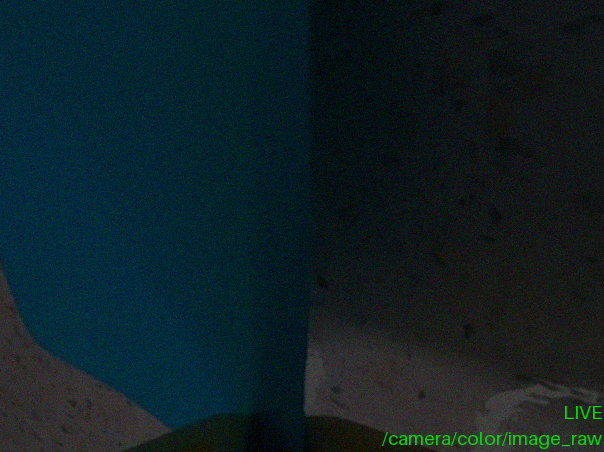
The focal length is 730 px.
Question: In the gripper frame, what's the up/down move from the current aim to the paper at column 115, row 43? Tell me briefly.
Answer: Shift 4.4cm up to line up.

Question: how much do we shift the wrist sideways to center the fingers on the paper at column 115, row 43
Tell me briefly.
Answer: About 2.3cm left, I think.

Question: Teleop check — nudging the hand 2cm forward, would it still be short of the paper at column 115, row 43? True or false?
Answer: True

